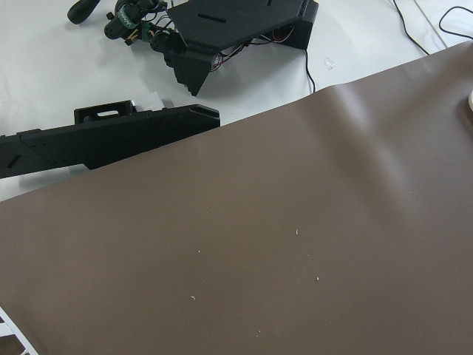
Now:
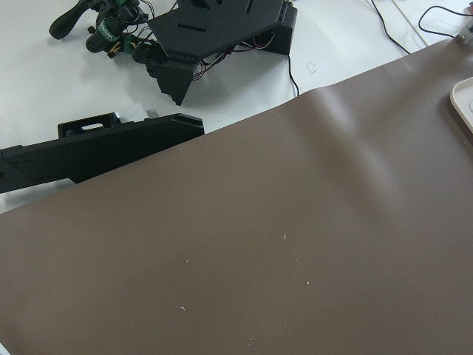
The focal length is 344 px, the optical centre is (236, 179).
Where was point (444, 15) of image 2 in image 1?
[465, 16]
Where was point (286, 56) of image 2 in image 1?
[303, 51]
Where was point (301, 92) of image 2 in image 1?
[317, 89]
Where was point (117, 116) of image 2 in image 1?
[133, 104]
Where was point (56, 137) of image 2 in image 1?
[73, 122]
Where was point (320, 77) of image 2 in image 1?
[337, 73]
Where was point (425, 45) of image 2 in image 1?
[444, 46]
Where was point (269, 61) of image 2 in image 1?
[286, 55]
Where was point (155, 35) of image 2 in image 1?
[174, 24]
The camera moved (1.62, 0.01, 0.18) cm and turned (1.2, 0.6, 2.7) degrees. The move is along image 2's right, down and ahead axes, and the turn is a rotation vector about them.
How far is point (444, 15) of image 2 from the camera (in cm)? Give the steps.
Match in image 1: (465, 16)
Lens distortion: small
Corrected for the turn = (465, 16) rotated by (-1.2, -0.6, -2.7) degrees = (450, 15)
Disparity in x = 450 − 444 = 6 px, too small to triangulate
Depth by eye ≈ 80.4 cm
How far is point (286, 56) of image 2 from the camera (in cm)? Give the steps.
Match in image 1: (303, 51)
Lens distortion: small
Corrected for the turn = (303, 51) rotated by (-1.2, -0.6, -2.7) degrees = (293, 56)
Disparity in x = 293 − 286 = 7 px, too small to triangulate
Depth by eye ≈ 74.7 cm
